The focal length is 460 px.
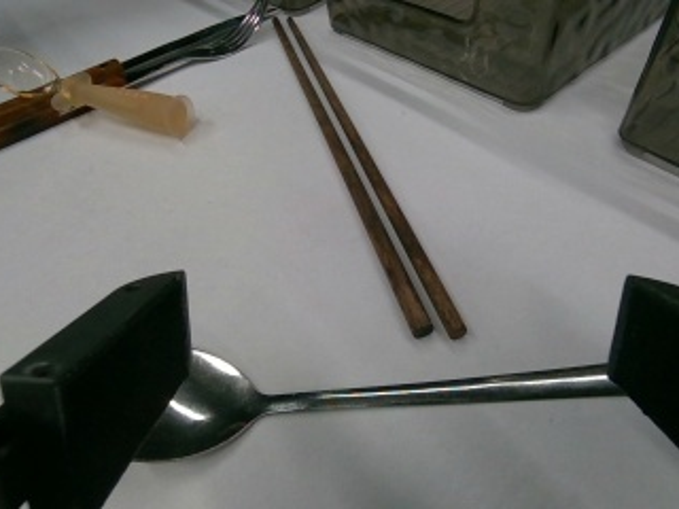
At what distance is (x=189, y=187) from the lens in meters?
0.212

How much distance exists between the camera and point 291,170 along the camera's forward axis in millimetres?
208

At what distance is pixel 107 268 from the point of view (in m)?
0.187

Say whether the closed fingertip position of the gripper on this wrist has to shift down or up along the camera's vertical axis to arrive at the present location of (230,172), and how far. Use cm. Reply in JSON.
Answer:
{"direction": "up", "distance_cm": 4.4}

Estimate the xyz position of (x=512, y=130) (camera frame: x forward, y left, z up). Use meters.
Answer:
(0.203, -0.077, 0.055)

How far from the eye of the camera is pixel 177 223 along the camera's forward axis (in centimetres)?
19.8

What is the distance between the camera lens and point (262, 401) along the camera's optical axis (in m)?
0.139

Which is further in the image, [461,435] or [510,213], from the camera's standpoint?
[510,213]

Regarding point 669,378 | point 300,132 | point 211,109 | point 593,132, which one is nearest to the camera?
point 669,378

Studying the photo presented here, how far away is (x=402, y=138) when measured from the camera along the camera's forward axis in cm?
21.0

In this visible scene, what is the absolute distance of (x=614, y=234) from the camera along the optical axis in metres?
0.159

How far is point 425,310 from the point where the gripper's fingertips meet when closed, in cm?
4.4

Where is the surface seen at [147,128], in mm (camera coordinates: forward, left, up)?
(249, 103, 68)

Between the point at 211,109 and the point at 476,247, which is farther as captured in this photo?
the point at 211,109

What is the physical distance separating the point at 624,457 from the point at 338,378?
79mm

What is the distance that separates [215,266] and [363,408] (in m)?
0.081

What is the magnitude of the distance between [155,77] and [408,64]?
15.3 cm

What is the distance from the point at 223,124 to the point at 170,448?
0.164 meters

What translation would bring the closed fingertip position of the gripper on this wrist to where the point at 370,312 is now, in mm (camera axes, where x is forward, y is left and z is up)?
(42, 2, -13)

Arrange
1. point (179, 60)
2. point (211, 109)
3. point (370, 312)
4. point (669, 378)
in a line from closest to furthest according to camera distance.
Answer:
1. point (669, 378)
2. point (370, 312)
3. point (211, 109)
4. point (179, 60)

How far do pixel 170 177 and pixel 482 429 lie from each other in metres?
0.173

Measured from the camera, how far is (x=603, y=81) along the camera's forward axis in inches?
8.52

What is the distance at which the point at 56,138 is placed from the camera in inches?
10.08

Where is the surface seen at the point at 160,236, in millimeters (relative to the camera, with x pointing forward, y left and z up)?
(194, 75, 8)

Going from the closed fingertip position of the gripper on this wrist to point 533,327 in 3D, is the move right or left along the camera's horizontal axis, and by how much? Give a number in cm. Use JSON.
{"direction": "right", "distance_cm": 4.9}

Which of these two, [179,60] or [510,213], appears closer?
[510,213]

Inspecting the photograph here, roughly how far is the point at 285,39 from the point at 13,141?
164 millimetres
